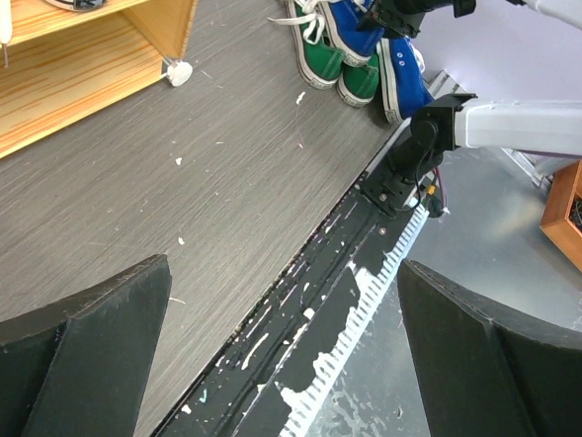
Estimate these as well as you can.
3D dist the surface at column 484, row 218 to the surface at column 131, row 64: 61.6 centimetres.
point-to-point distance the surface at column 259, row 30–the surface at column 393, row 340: 52.3 centimetres.
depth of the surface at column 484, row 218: 68.9 centimetres.
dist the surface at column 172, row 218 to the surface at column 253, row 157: 14.5 centimetres.
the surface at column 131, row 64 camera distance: 49.3 centimetres.
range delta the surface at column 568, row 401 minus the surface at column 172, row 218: -39.6 centimetres.
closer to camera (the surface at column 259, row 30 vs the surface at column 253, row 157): The surface at column 253, row 157.
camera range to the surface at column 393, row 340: 51.8 centimetres.
